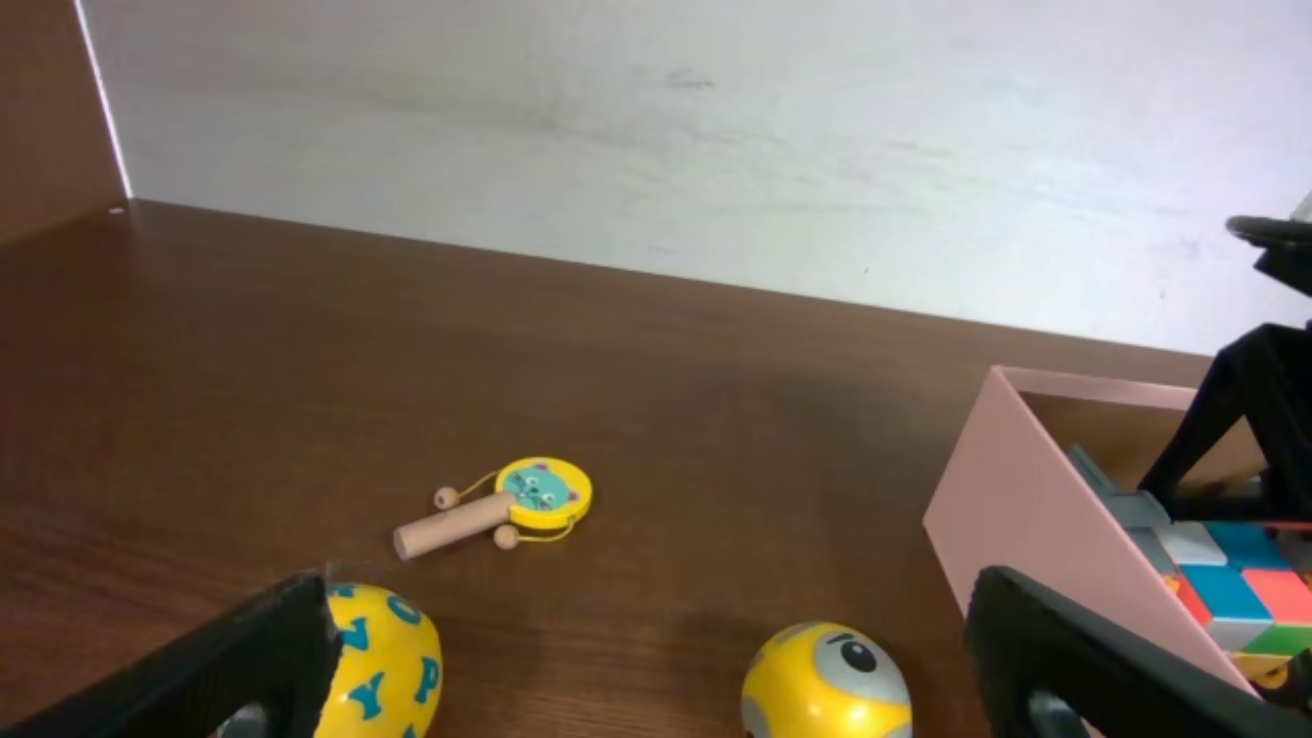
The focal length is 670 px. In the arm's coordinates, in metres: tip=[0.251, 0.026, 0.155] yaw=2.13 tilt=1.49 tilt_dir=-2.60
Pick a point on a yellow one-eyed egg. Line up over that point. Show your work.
Yellow one-eyed egg: pixel (823, 685)
Going straight down, the gripper lands: below the image
Offset right in the image ≈ 0.069 m
Offset up in the image ≈ 0.067 m
Image right, in the arm's axes = (cos(yaw), sin(yaw)) = (cos(2.13), sin(2.13)) = (-0.531, 0.848)
Image up, in the arm's axes = (-sin(yaw), cos(yaw)) = (-0.848, -0.531)
Move = offset right × image right + offset up × image up = 0.069 × (-0.531, 0.848) + 0.067 × (-0.848, -0.531) = (-0.093, 0.023) m
New position = tip + move = (0.251, 0.026) + (-0.093, 0.023) = (0.158, 0.049) m
Distance to move = √((-0.093)² + 0.023²) = 0.096 m
Already lined up (within 0.02 m)? 0.096 ≥ 0.02, so no
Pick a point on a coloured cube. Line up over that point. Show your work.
Coloured cube: pixel (1282, 593)
Going straight down, the gripper lands: below the image
Offset right in the image ≈ 0.283 m
Offset up in the image ≈ 0.127 m
Image right, in the arm's axes = (cos(yaw), sin(yaw)) = (cos(2.13), sin(2.13)) = (-0.531, 0.848)
Image up, in the arm's axes = (-sin(yaw), cos(yaw)) = (-0.848, -0.531)
Move = offset right × image right + offset up × image up = 0.283 × (-0.531, 0.848) + 0.127 × (-0.848, -0.531) = (-0.258, 0.173) m
New position = tip + move = (0.251, 0.026) + (-0.258, 0.173) = (-0.007, 0.199) m
Distance to move = √((-0.258)² + 0.173²) = 0.311 m
Already lined up (within 0.02 m)? 0.311 ≥ 0.02, so no
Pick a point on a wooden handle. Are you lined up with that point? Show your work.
Wooden handle: pixel (447, 525)
Going straight down, the gripper lands: below the image
Offset right in the image ≈ -0.078 m
Offset up in the image ≈ 0.163 m
Image right, in the arm's axes = (cos(yaw), sin(yaw)) = (cos(2.13), sin(2.13)) = (-0.531, 0.848)
Image up, in the arm's axes = (-sin(yaw), cos(yaw)) = (-0.848, -0.531)
Move = offset right × image right + offset up × image up = -0.078 × (-0.531, 0.848) + 0.163 × (-0.848, -0.531) = (-0.097, -0.153) m
New position = tip + move = (0.251, 0.026) + (-0.097, -0.153) = (0.154, -0.127) m
Distance to move = √((-0.097)² + (-0.153)²) = 0.181 m
Lined up (within 0.02 m)? 0.181 ≥ 0.02, so no
